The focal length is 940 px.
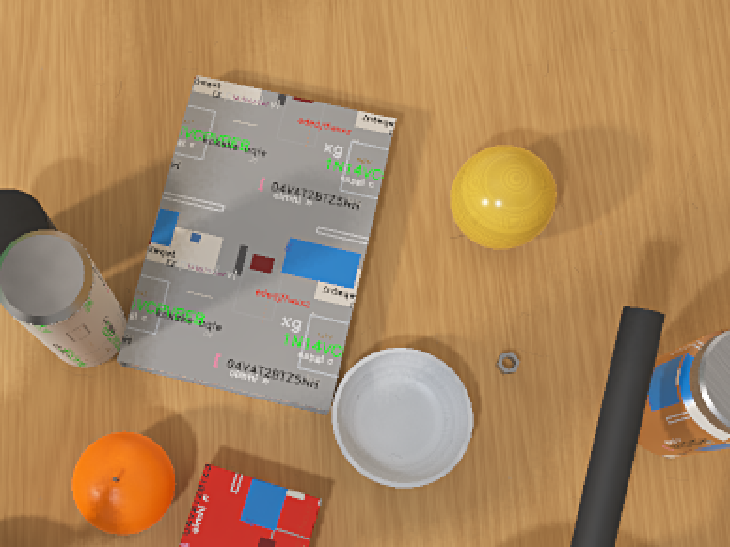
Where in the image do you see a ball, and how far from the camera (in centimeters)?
(503, 198), 59.6 centimeters

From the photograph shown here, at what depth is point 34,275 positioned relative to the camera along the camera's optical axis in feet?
1.578

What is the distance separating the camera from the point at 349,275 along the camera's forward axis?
61.7cm

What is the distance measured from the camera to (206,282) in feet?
1.988

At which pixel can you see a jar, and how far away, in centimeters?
(723, 393), 52.2 centimeters

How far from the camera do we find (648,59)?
2.314 feet

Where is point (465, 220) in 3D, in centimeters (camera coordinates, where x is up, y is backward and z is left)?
(3.3, -61.3, -6.3)

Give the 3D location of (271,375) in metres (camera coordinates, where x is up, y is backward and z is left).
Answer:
(-0.065, -0.594, 0.060)

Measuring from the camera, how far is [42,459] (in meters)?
0.583

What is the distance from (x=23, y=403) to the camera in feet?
1.941

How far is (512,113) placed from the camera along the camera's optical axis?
68.3cm

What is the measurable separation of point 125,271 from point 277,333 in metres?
0.115

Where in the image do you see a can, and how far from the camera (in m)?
(61, 297), 0.479 m

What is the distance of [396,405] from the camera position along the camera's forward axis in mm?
614

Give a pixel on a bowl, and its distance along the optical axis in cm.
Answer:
[401, 418], 61.2 cm
